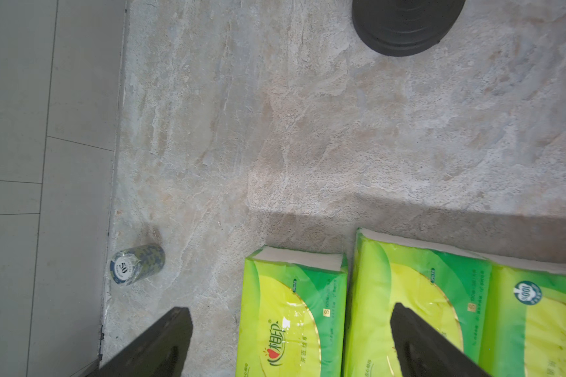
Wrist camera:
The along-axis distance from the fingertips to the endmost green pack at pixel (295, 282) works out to 73 millimeters.
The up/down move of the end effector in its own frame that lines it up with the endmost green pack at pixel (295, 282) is 63 millimeters down.
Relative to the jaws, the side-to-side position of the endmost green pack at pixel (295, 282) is 3 millimeters right.
